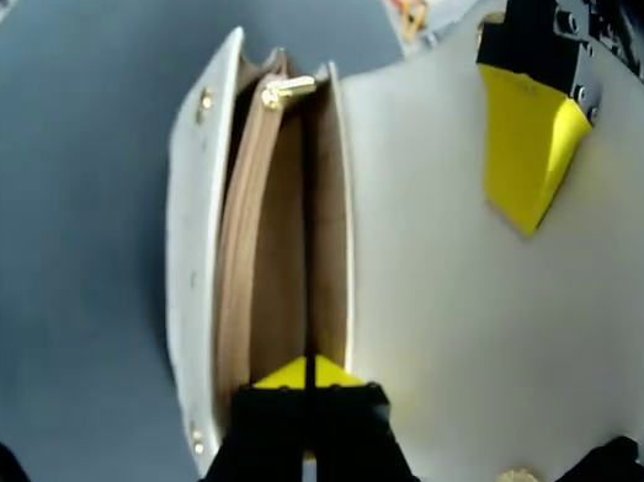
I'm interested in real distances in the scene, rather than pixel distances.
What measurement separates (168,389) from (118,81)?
0.818ft

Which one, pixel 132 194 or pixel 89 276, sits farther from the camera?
pixel 132 194

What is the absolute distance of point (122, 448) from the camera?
0.359 ft

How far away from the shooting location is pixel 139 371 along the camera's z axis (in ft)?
0.448

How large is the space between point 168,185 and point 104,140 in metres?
0.067

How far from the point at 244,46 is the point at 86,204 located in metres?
0.212

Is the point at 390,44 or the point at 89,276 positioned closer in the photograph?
the point at 89,276

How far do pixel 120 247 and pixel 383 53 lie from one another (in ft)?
1.542

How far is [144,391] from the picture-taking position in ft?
0.444

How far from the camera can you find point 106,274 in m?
0.132

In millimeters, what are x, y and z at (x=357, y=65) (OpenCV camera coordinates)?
(54, -252, 313)

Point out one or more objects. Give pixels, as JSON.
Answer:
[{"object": "gold clasp", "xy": [288, 90]}]

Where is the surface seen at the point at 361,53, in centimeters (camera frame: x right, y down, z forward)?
(6.3, -28.8, 32.4)

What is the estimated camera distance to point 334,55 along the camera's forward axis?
0.940 ft

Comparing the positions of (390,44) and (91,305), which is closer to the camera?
(91,305)

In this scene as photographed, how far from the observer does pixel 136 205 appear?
14.9cm

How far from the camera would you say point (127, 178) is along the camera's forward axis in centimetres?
14.6

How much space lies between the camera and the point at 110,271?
13.4 cm
